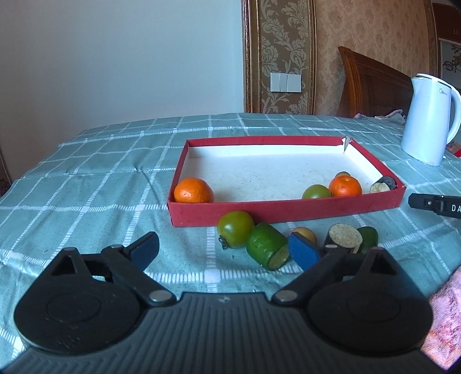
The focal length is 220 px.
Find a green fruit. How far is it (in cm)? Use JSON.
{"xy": [236, 225], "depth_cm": 19.0}
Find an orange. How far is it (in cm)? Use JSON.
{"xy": [191, 190], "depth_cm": 21.5}
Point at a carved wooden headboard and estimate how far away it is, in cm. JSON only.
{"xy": [375, 89], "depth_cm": 102.6}
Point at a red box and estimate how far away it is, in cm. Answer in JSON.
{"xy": [266, 167], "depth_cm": 33.8}
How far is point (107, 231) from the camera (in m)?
0.215
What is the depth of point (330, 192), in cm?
22.6
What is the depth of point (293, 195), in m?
0.273
